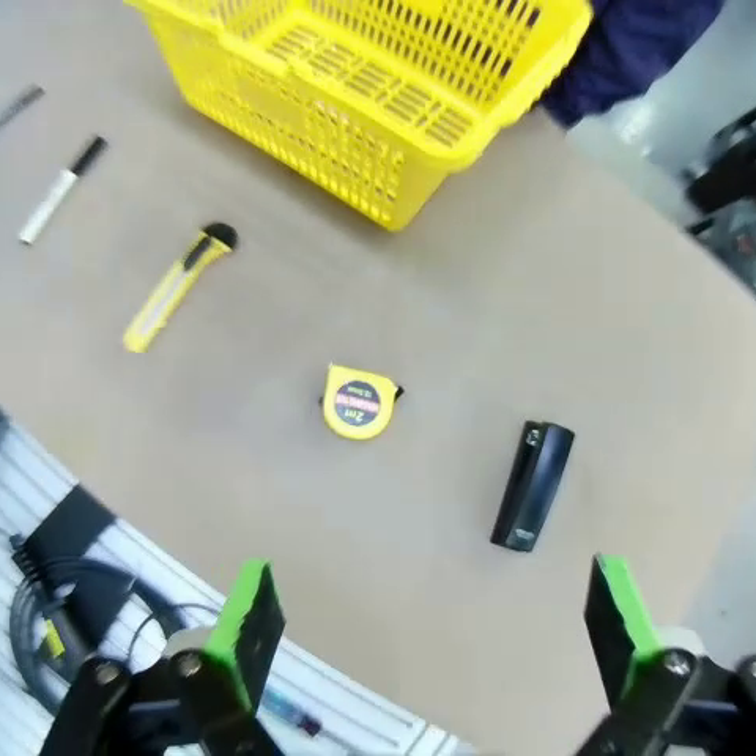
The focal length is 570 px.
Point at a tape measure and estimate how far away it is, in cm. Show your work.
Position in the image: (358, 402)
Opposite edges: (324, 397), (393, 413)
Apparent span = √((393 - 324)² + (413 - 397)²) = 71 px
Physical span ≈ 6.0 cm
Depth = focal length × physical span / apparent span = 570 × 6.0 / 71 = 48.2 cm
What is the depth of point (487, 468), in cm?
49.5
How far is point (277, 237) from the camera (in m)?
0.522
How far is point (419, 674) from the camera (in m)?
0.459
